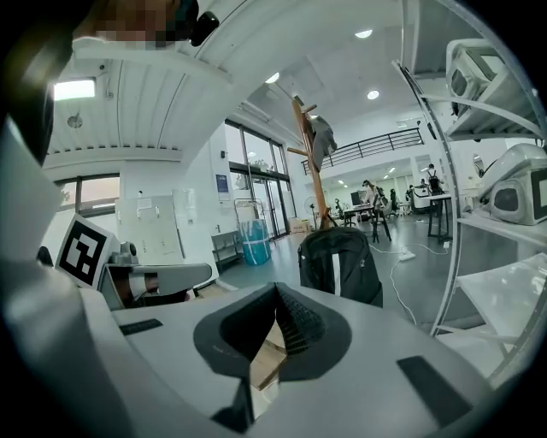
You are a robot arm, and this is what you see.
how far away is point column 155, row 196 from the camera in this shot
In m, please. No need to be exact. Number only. 1.57
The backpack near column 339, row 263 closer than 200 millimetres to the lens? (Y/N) N.
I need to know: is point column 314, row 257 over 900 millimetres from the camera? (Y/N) N.
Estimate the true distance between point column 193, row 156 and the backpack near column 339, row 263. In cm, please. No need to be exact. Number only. 294
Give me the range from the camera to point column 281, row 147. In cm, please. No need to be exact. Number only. 594
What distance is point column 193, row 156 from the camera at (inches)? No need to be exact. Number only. 86
